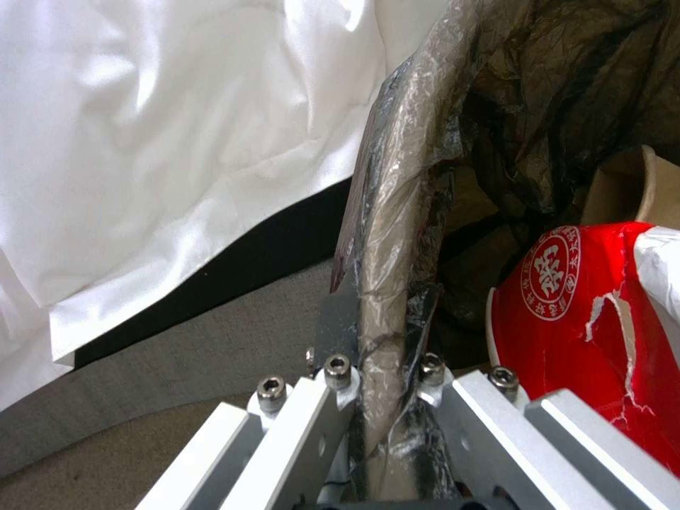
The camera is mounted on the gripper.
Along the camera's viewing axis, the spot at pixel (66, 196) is 213 millimeters out.
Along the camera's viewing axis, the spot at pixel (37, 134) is 198 millimeters out.
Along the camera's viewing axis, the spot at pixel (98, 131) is 210 millimeters out.
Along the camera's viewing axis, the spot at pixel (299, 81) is 239 millimeters out.
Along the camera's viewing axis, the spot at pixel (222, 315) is 448 millimeters out.
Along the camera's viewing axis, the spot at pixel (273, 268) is 410 millimeters out.
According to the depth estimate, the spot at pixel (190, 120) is 232 millimeters from the camera.
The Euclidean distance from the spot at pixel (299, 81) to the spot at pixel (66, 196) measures 159 millimeters.
